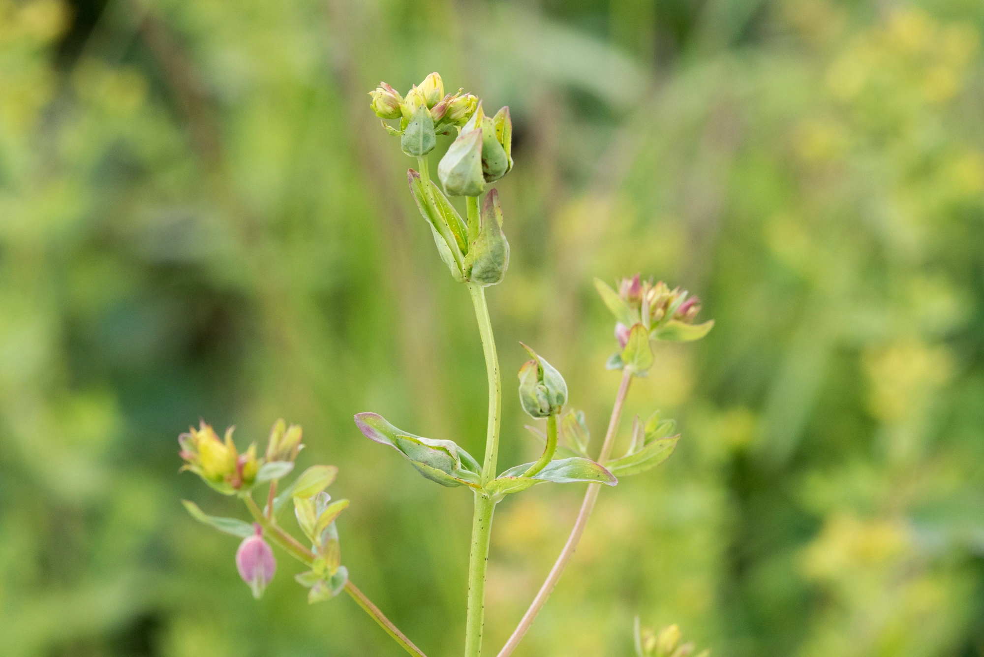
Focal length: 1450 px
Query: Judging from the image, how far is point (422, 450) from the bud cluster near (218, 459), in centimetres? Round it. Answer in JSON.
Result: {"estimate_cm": 3}
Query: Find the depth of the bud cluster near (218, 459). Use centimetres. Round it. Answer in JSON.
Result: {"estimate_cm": 21}
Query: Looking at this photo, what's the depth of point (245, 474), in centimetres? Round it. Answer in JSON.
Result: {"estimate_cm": 21}
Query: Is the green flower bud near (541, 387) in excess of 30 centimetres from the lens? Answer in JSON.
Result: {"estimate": false}
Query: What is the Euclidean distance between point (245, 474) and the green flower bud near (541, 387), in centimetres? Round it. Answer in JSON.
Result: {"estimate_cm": 4}
